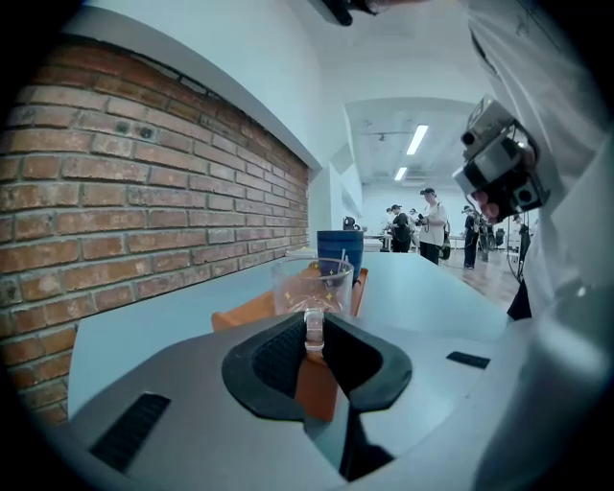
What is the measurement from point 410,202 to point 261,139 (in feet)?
17.719

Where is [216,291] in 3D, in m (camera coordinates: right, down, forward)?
(-0.257, 0.128, 0.348)

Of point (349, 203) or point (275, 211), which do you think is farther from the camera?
point (349, 203)

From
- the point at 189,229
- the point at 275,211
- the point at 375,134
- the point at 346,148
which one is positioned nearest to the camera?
the point at 189,229

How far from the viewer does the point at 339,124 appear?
96.4 cm

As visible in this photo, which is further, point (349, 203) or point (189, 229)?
point (349, 203)

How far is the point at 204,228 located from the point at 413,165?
549.6 centimetres

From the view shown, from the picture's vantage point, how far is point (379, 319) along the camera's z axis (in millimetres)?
234

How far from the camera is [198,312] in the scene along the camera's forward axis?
0.242m

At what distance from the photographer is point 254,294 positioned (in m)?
0.345

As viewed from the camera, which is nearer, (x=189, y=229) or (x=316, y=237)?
(x=189, y=229)

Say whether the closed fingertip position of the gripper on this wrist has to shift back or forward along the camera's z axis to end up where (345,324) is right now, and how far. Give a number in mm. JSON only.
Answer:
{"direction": "back", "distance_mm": 26}

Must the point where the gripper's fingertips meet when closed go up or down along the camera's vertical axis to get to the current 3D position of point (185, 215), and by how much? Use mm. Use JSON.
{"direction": "up", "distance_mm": 139}

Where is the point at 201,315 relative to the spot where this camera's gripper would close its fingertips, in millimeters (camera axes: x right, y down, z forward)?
(-222, 89, 122)

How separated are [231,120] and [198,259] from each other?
1.797ft

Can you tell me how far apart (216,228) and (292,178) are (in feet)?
2.063

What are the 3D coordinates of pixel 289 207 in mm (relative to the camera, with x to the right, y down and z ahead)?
(-130, -231, 883)

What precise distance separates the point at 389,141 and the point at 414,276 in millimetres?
3705

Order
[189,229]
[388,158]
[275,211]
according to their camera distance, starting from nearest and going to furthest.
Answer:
[189,229] → [275,211] → [388,158]

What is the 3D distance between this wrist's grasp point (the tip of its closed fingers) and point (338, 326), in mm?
28

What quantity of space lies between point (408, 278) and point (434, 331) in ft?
0.943

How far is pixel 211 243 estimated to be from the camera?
1.402ft

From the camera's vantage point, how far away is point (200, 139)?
0.341 meters

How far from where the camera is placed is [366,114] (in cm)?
198.7

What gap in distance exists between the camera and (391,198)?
4546 millimetres

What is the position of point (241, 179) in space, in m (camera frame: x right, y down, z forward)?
(-0.280, -0.265, 0.530)

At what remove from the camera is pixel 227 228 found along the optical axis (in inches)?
19.21
